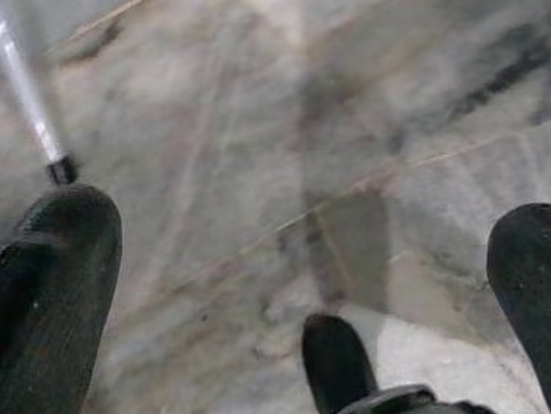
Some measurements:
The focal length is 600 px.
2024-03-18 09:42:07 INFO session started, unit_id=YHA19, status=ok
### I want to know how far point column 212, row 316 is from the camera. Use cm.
Approximately 65.4 cm.

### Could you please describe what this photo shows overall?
The photo looks down at a grey, marble-patterned surface with thin joint lines and some soft shadows. Dark, rounded gripper parts reach in from the left, right and bottom edges. A pale, slender rod with a black tip is visible at the upper left.

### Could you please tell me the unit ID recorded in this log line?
The unit ID recorded in the log line is YHA19.

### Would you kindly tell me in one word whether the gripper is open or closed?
Open

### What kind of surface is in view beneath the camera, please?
A grey, marble-patterned floor

